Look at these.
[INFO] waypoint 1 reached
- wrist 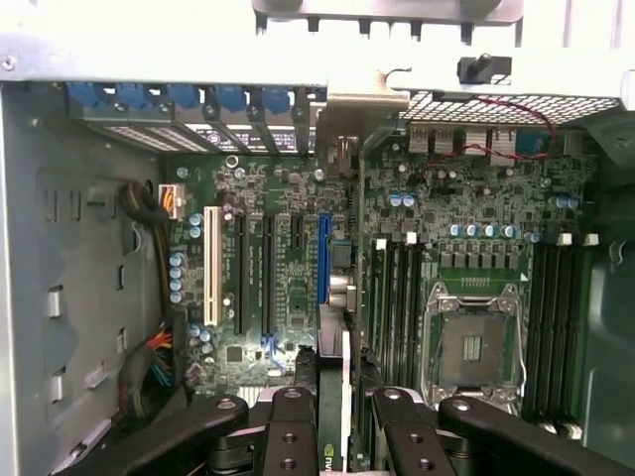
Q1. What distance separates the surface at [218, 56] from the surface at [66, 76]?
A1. 5.4 cm.

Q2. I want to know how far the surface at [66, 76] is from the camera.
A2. 13.5 cm.

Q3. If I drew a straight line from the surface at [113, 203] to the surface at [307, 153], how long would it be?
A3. 13.0 cm.

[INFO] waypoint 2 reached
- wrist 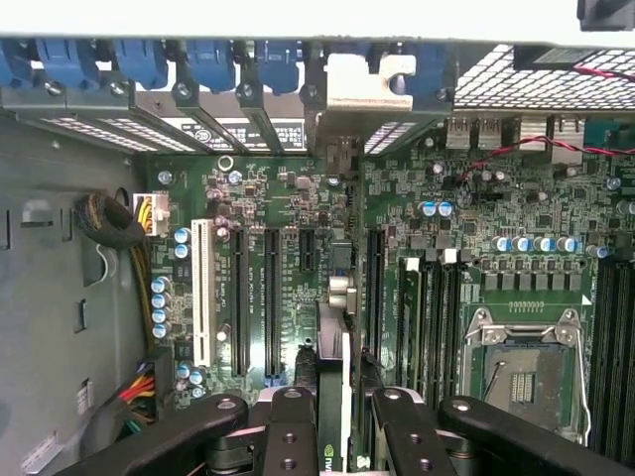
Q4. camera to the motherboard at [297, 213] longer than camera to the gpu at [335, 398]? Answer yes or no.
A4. Yes.

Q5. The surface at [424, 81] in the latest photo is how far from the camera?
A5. 11.4 cm.

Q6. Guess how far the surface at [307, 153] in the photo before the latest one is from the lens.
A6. 27.8 cm.

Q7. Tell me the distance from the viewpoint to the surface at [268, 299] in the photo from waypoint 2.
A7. 23.7 cm.

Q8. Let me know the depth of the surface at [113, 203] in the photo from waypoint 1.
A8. 22.2 cm.

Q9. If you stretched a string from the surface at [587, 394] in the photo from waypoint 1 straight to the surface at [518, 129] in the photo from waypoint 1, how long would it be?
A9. 21.2 cm.

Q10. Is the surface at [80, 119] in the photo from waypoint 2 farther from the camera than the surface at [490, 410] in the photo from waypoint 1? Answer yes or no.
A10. Yes.

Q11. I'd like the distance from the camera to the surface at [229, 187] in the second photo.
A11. 23.2 cm.

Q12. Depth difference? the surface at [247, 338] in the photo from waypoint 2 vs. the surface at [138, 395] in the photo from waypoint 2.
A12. 3.2 cm.

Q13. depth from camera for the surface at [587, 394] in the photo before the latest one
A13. 30.0 cm.

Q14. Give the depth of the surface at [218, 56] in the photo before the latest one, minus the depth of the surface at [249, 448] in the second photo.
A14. 4.0 cm.

